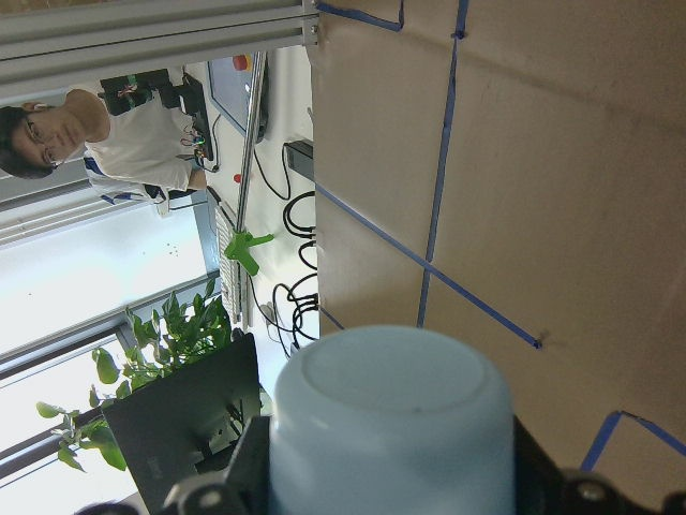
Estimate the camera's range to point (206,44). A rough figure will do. 20 in.
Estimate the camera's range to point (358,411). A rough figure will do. 4 in.
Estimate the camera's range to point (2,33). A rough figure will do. 16 in.
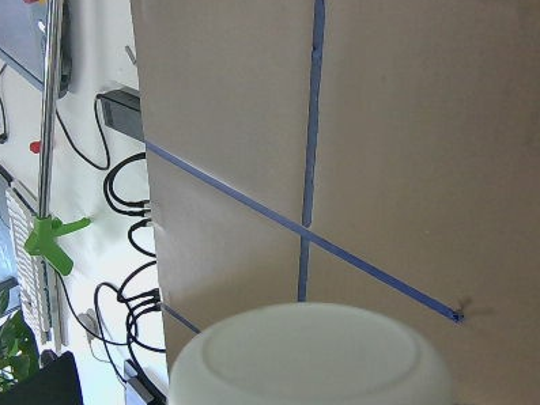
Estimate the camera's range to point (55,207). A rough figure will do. 45 in.
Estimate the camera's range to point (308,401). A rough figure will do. 4 in.
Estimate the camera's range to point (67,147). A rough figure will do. 40 in.
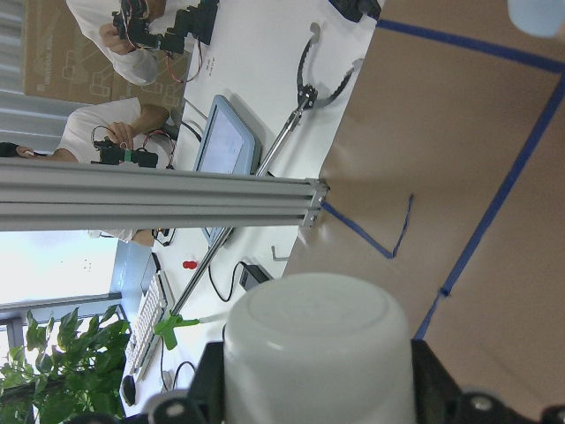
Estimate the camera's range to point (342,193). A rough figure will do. 22 in.
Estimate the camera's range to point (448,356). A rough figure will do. 17 in.
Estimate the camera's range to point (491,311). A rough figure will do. 16 in.
